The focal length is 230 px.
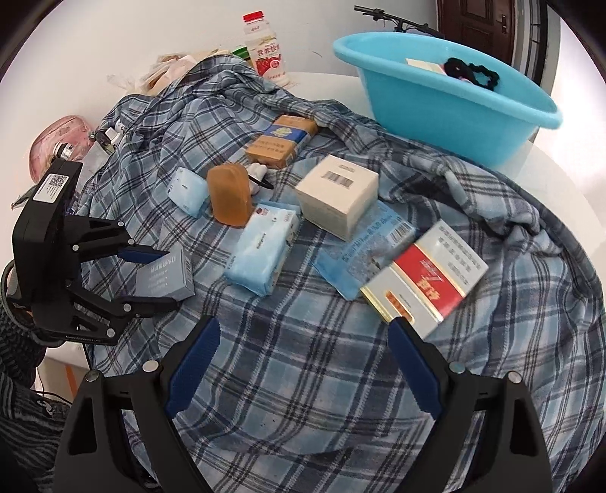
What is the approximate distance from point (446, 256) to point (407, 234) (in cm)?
3.5

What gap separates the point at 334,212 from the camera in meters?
0.172

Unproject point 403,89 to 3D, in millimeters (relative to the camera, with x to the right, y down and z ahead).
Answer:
(90, -147, 154)

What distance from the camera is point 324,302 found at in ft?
0.577

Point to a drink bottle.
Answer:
(263, 46)

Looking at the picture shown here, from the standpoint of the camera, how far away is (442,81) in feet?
0.362

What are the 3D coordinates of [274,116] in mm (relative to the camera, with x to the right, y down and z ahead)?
(-42, -207, 305)

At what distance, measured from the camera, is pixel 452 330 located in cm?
13.3

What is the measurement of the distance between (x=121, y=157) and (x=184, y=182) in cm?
18.1

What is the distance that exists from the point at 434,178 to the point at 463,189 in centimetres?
3.3

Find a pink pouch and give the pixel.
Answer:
(45, 143)

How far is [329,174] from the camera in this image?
182 millimetres

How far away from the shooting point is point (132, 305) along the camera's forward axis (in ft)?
0.503

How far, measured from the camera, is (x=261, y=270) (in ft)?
0.583

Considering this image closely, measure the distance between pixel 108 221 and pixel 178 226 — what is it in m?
0.089

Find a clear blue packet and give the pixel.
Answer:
[364,252]

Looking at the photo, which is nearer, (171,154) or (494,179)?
(494,179)

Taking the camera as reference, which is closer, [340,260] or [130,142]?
[340,260]

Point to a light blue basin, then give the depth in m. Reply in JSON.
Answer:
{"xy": [451, 102], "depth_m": 0.131}

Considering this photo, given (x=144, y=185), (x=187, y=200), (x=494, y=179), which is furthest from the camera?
(x=144, y=185)

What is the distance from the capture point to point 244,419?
14.2 cm
